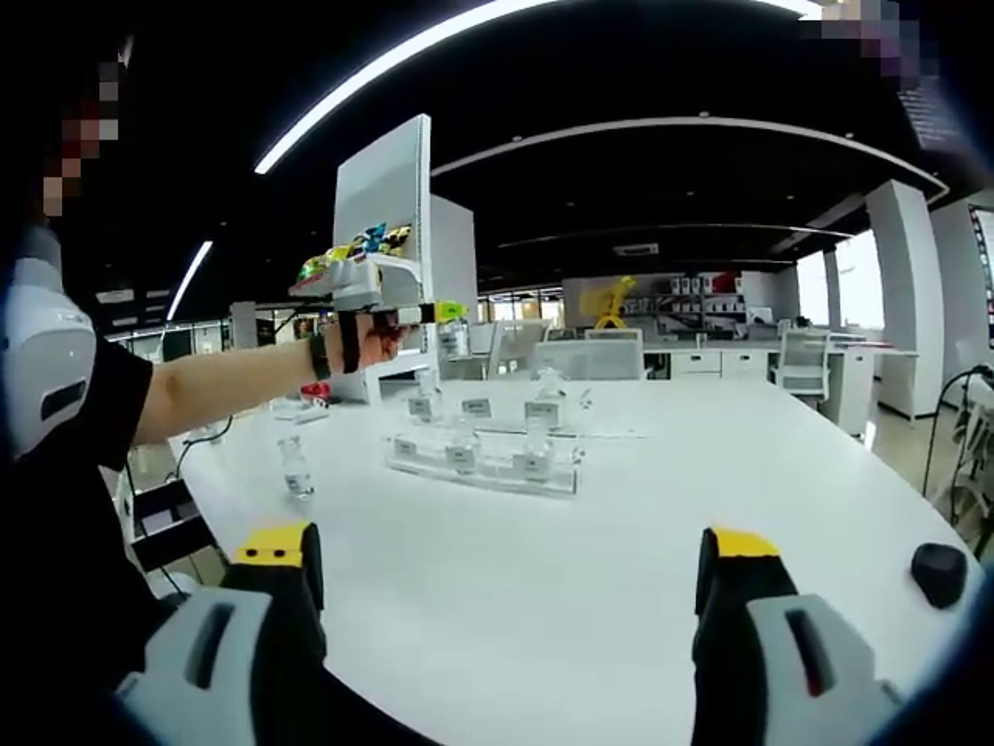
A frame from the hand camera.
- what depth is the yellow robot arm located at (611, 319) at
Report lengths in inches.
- 105 in
